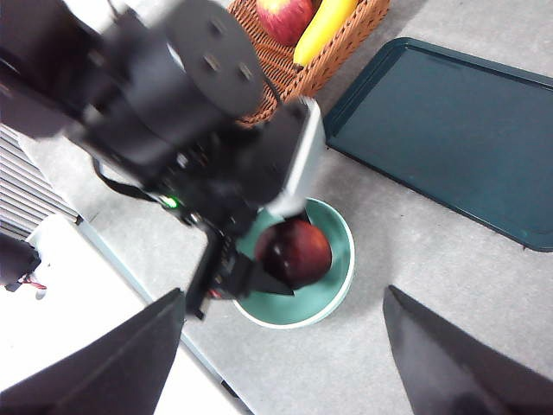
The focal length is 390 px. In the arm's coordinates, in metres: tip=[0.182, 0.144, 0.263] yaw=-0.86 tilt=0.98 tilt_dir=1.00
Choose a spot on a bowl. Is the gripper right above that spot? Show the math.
Bowl: at (341, 264)
Going straight down, the gripper lands at: (398, 389)
Offset right in the picture ~ -0.028 m
Offset up in the picture ~ 0.095 m
Picture right, in the arm's axes = (cos(yaw), sin(yaw)) = (cos(-0.86), sin(-0.86)) = (0.652, -0.758)
Picture up, in the arm's axes = (-sin(yaw), cos(yaw)) = (0.758, 0.652)
Move = offset right * picture right + offset up * picture up = -0.028 * (0.652, -0.758) + 0.095 * (0.758, 0.652) = (0.054, 0.083) m
Goal = tip + move = (0.182, 0.144) + (0.054, 0.083) = (0.236, 0.227) m
Distance to move = sqrt(0.054**2 + 0.083**2) = 0.099 m
Lined up (within 0.02 m)? 0.099 >= 0.02, so no
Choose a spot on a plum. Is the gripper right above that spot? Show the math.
Plum: at (295, 251)
Going straight down, the gripper lands at: (398, 389)
Offset right in the picture ~ -0.053 m
Offset up in the picture ~ 0.090 m
Picture right, in the arm's axes = (cos(yaw), sin(yaw)) = (cos(-0.86), sin(-0.86)) = (0.652, -0.758)
Picture up, in the arm's axes = (-sin(yaw), cos(yaw)) = (0.758, 0.652)
Move = offset right * picture right + offset up * picture up = -0.053 * (0.652, -0.758) + 0.090 * (0.758, 0.652) = (0.034, 0.099) m
Goal = tip + move = (0.182, 0.144) + (0.034, 0.099) = (0.216, 0.243) m
Distance to move = sqrt(0.034**2 + 0.099**2) = 0.105 m
Lined up (within 0.02 m)? 0.105 >= 0.02, so no
